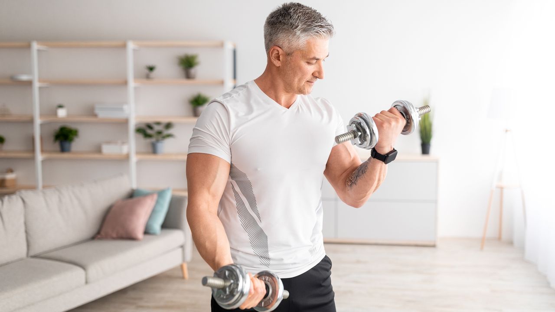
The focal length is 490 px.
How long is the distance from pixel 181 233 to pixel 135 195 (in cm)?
49

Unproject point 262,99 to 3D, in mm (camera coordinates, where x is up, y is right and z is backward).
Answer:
(156, -41, -1343)

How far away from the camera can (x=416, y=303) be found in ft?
10.5

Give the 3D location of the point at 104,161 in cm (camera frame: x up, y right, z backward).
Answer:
(-6, -186, -524)

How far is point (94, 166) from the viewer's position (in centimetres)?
527

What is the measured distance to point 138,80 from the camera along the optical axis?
15.9 ft

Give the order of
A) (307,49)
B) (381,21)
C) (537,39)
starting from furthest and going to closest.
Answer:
(381,21) > (537,39) > (307,49)

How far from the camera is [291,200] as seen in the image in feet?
4.36

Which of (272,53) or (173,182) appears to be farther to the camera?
(173,182)

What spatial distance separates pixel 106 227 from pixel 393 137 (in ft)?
8.78

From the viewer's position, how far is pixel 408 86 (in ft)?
15.7

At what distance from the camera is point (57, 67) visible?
5164 millimetres

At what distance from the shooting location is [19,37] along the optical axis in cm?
522

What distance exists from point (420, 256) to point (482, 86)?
177 cm

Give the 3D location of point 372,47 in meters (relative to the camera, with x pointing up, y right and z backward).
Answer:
(1.07, 0.94, -4.81)

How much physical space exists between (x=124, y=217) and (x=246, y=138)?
2439 millimetres

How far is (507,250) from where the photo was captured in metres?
4.43

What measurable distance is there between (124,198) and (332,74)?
2339 mm

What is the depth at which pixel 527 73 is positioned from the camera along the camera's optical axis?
420cm

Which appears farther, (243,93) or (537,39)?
(537,39)

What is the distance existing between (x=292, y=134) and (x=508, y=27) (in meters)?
4.09

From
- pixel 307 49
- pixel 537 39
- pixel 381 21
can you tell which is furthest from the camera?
pixel 381 21

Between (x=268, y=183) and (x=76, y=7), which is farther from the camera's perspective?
(x=76, y=7)
